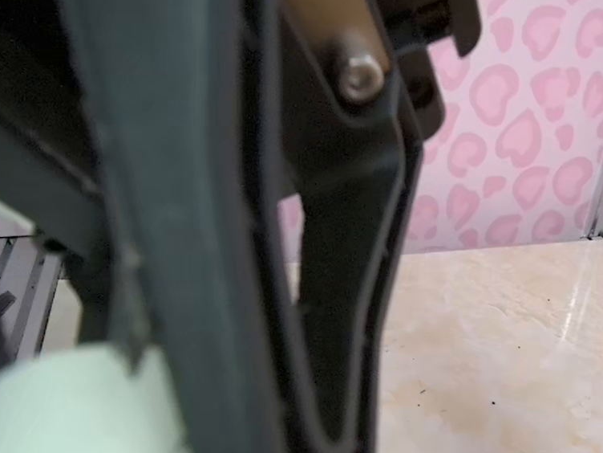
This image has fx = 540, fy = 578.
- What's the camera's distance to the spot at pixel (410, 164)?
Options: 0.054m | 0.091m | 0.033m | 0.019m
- 0.091m
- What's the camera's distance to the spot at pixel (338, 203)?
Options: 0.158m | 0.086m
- 0.086m
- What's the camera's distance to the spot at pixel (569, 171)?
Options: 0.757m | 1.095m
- 0.757m
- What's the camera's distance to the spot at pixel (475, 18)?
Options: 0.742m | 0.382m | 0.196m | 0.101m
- 0.101m
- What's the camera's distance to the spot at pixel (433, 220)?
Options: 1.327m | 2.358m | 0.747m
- 0.747m
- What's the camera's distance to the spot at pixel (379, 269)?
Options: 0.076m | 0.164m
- 0.076m
